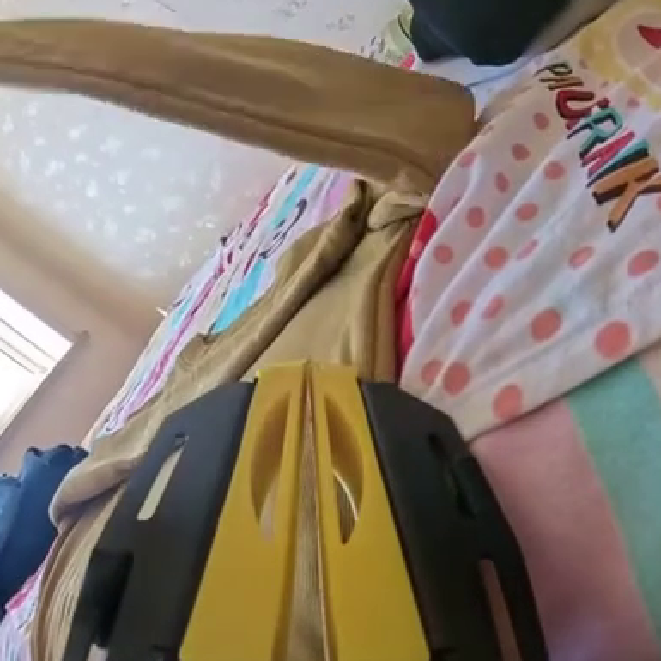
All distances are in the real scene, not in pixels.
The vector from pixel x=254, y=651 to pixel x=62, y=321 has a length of 8 ft.
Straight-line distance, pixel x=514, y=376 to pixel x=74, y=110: 7 ft.
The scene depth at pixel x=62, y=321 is 7 ft.
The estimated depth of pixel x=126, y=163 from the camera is 6 ft.
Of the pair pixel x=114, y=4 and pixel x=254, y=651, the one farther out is pixel x=114, y=4.
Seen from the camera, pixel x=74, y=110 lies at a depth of 6 ft.
